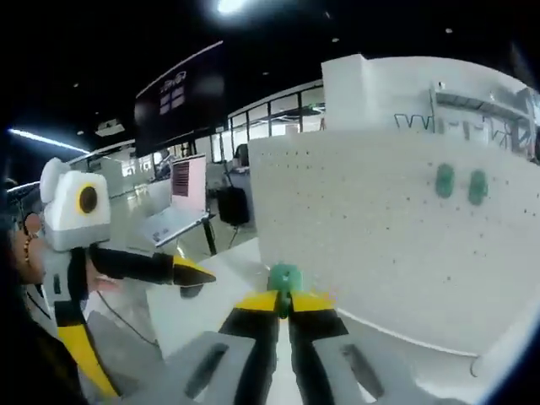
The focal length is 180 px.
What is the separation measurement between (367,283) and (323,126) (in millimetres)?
2730

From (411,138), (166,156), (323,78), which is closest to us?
(411,138)

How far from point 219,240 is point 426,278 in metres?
2.496

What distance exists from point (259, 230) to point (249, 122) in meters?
5.463

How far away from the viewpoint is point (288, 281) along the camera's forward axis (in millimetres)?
119

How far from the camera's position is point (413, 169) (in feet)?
0.608

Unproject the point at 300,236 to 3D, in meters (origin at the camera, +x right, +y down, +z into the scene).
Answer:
(0.041, 0.064, 0.382)

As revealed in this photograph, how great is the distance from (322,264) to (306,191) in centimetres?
15.6

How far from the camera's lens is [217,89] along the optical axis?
44.8 centimetres

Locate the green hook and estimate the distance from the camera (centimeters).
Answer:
(284, 277), 12.1 centimeters

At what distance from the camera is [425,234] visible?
0.621 ft

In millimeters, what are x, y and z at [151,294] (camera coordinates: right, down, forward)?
(-394, 263, 384)

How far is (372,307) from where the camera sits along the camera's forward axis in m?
0.281

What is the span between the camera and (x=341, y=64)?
202.0 cm

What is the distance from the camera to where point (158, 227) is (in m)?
0.599

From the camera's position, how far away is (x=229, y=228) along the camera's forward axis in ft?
9.121

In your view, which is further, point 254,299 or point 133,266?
point 133,266

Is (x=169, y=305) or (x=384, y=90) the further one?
(x=384, y=90)
